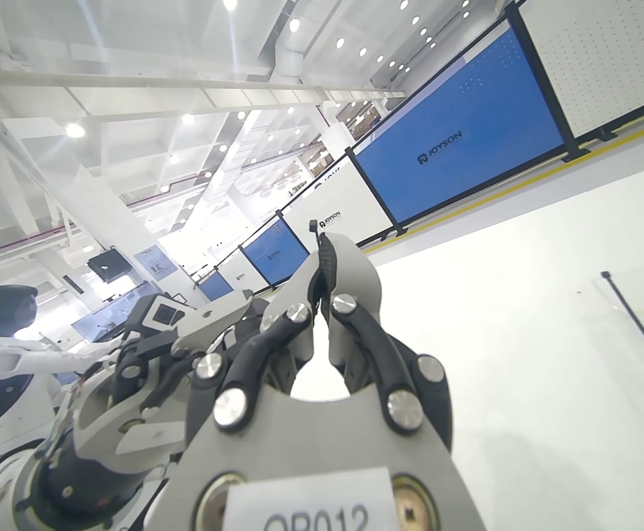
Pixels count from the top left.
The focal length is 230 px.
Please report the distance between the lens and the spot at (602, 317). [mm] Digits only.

201

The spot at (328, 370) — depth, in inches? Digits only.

14.8

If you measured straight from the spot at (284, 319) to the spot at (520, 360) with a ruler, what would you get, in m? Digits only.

0.250

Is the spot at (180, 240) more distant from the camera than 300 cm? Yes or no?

yes

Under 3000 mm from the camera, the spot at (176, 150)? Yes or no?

no

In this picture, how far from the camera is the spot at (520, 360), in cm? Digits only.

21.5

